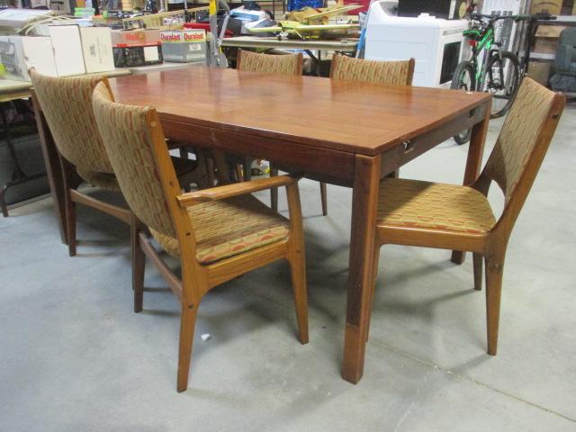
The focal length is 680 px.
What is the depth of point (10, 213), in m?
3.65
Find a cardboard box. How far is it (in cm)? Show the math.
Position in the image: (67, 49)
Edge pixels: (61, 25), (73, 74)
Apparent span = √((73 − 61)² + (74 − 25)²) = 50 px
Physical span ≈ 26.6 cm
Distance = focal length × physical span / apparent span = 680 × 26.6 / 50 = 361.8 cm
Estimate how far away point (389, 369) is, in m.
2.39
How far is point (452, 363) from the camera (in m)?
2.42
